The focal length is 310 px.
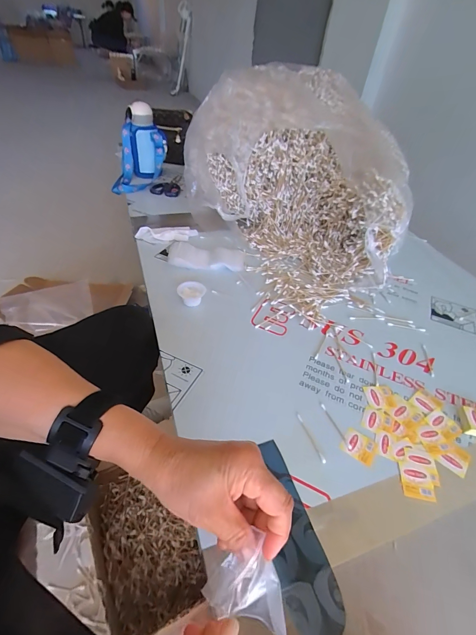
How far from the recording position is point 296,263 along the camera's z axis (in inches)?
29.33

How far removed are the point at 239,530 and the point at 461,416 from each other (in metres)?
0.41

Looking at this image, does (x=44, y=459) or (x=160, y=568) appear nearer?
(x=44, y=459)

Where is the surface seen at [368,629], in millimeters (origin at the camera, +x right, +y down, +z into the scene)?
(265, 632, 628)

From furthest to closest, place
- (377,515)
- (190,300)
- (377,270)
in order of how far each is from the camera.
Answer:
(377,270), (190,300), (377,515)

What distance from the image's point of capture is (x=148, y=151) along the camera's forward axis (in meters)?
1.01

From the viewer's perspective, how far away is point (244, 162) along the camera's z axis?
0.78 metres

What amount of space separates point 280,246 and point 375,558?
0.77 m

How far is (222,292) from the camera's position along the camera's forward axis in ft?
2.11

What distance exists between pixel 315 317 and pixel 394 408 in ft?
0.69

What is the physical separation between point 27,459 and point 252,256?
592 millimetres

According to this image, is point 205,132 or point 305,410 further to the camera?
point 205,132

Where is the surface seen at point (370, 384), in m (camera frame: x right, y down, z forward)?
(0.216, 0.109, 0.506)

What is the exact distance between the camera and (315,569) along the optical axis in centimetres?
32.8

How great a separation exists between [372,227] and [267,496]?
0.58m

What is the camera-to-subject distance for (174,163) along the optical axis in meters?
1.16

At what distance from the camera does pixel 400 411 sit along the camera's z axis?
0.47 m

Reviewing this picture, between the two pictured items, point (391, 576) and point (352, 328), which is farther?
point (391, 576)

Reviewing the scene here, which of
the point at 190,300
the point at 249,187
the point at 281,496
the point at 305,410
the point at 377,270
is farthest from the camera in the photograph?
the point at 249,187

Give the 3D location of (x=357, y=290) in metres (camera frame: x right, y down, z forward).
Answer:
(0.258, -0.058, 0.672)

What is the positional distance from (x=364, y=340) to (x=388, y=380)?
0.09m

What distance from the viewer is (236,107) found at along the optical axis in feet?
2.45

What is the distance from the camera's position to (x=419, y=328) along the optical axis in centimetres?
61.2
